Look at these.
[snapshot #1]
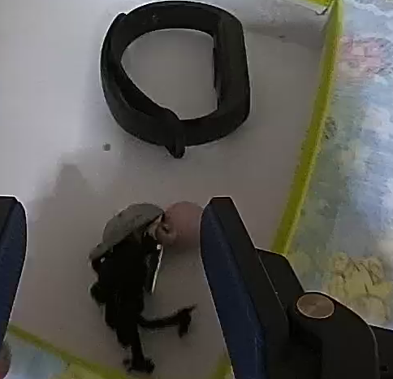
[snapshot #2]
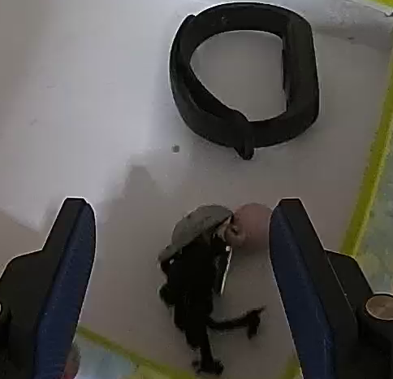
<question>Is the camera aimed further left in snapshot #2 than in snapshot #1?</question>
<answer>Yes</answer>
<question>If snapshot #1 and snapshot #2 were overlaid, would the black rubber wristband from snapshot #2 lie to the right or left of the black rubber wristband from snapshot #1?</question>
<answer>Right</answer>
